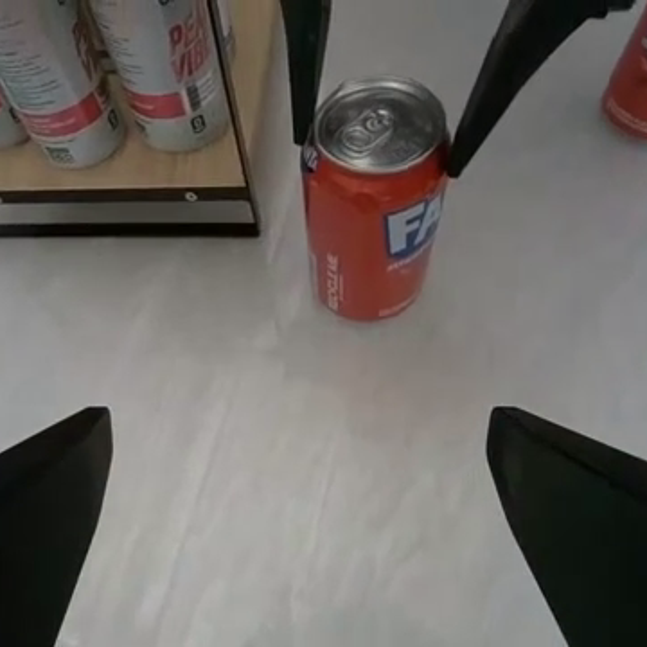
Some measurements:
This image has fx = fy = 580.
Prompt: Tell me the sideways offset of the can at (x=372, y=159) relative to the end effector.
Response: right 4.1 cm

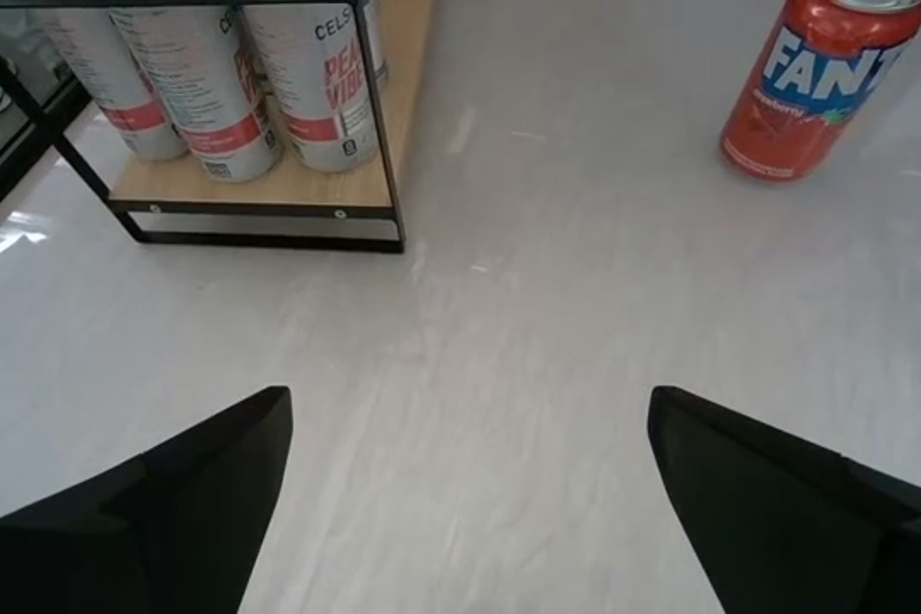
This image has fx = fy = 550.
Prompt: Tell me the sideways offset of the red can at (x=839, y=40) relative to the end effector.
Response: right 21.2 cm

